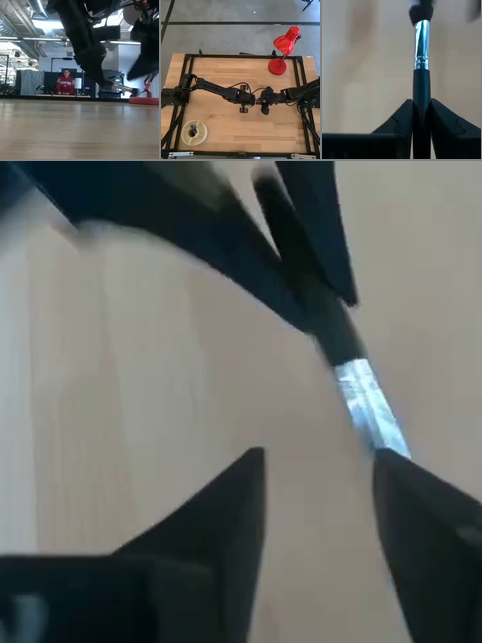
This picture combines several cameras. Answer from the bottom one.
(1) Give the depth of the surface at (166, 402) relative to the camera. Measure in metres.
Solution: 0.210
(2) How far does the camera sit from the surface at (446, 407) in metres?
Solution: 0.173
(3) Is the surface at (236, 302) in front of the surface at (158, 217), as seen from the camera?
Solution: No.
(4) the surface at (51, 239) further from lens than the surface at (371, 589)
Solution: Yes.
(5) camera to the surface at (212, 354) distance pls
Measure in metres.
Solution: 0.214
